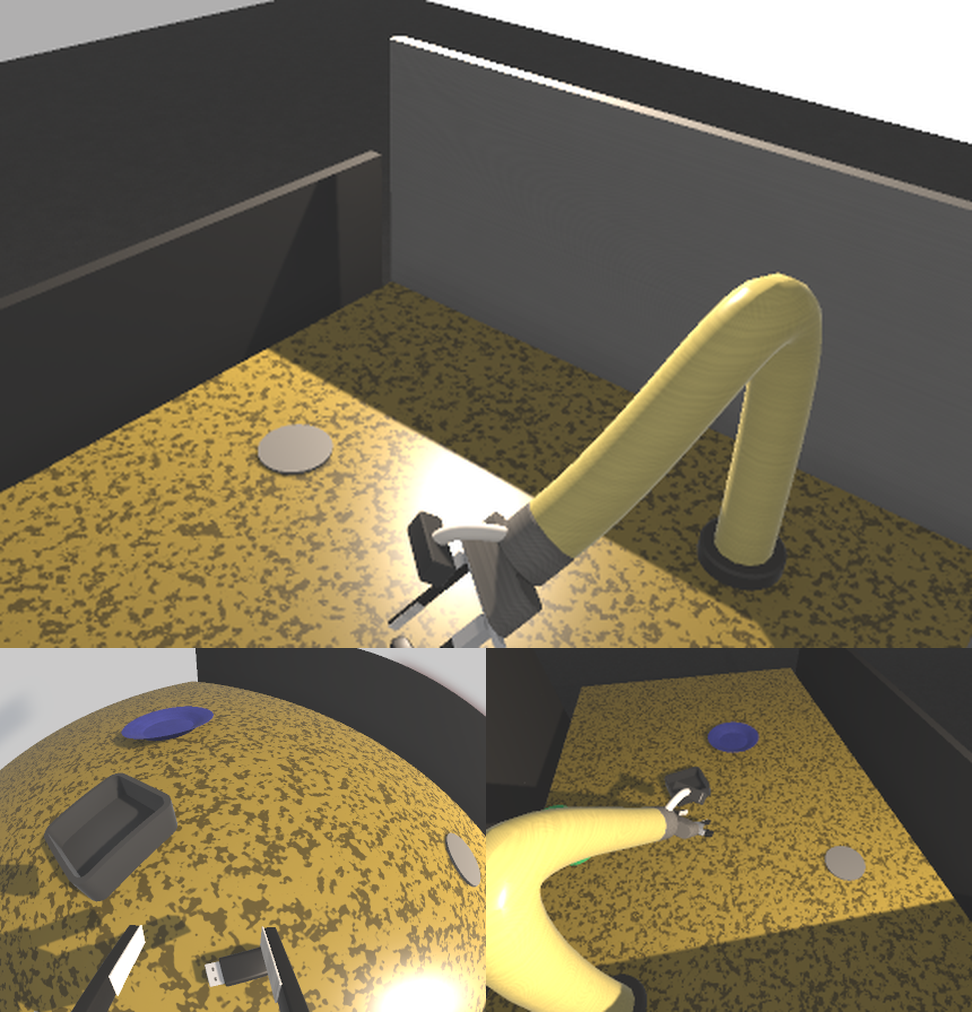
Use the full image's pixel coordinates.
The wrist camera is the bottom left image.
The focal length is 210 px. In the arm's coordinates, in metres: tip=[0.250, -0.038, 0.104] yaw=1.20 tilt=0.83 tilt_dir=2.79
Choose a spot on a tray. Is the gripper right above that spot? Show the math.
Tray: pixel (105, 829)
Where the gripper would land, going straight down: (208, 949)
Gap right in the picture ≈ -0.102 m
Gap up in the picture ≈ 0.103 m
Picture right, in the arm's axes = (cos(yaw), sin(yaw)) = (cos(1.20), sin(1.20)) = (0.362, 0.932)
Picture up, in the arm's axes = (-sin(yaw), cos(yaw)) = (-0.932, 0.362)
Move = gap right × picture right + gap up × picture up = -0.102 × (0.362, 0.932) + 0.103 × (-0.932, 0.362) = (-0.133, -0.058) m
Goal = tip + move = (0.250, -0.038) + (-0.133, -0.058) = (0.117, -0.096) m
Length of the move = √((-0.133)² + (-0.058)²) = 0.145 m
Lined up (within 0.02 m)? 0.145 ≥ 0.02, so no
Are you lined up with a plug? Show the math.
Plug: pixel (236, 968)
Where the gripper would land, going straight down: (208, 949)
Gap right in the picture ≈ 0.018 m
Gap up in the picture ≈ -0.013 m
Picture right, in the arm's axes = (cos(yaw), sin(yaw)) = (cos(1.20), sin(1.20)) = (0.362, 0.932)
Picture up, in the arm's axes = (-sin(yaw), cos(yaw)) = (-0.932, 0.362)
Move = gap right × picture right + gap up × picture up = 0.018 × (0.362, 0.932) + (-0.013) × (-0.932, 0.362) = (0.019, 0.012) m
Goal = tip + move = (0.250, -0.038) + (0.019, 0.012) = (0.269, -0.026) m
Length of the move = √(0.019² + 0.012²) = 0.022 m
Lined up (within 0.02 m)? 0.022 ≥ 0.02, so no
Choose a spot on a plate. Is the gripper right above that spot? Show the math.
Plate: pixel (167, 723)
Where the gripper would land, going straight down: (208, 949)
Gap right in the picture ≈ -0.089 m
Gap up in the picture ≈ 0.368 m
Picture right, in the arm's axes = (cos(yaw), sin(yaw)) = (cos(1.20), sin(1.20)) = (0.362, 0.932)
Picture up, in the arm's axes = (-sin(yaw), cos(yaw)) = (-0.932, 0.362)
Move = gap right × picture right + gap up × picture up = -0.089 × (0.362, 0.932) + 0.368 × (-0.932, 0.362) = (-0.375, 0.050) m
Goal = tip + move = (0.250, -0.038) + (-0.375, 0.050) = (-0.125, 0.012) m
Length of the move = √((-0.375)² + 0.050²) = 0.378 m
Lined up (within 0.02 m)? 0.378 ≥ 0.02, so no
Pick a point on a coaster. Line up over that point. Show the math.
Coaster: pixel (459, 859)
Where the gripper would land, going straight down: (208, 949)
Gap right in the picture ≈ 0.314 m
Gap up in the picture ≈ 0.059 m
Picture right, in the arm's axes = (cos(yaw), sin(yaw)) = (cos(1.20), sin(1.20)) = (0.362, 0.932)
Picture up, in the arm's axes = (-sin(yaw), cos(yaw)) = (-0.932, 0.362)
Move = gap right × picture right + gap up × picture up = 0.314 × (0.362, 0.932) + 0.059 × (-0.932, 0.362) = (0.059, 0.314) m
Goal = tip + move = (0.250, -0.038) + (0.059, 0.314) = (0.309, 0.276) m
Length of the move = √(0.059² + 0.314²) = 0.319 m
Lined up before the move (within 0.02 m)? 0.319 ≥ 0.02, so no
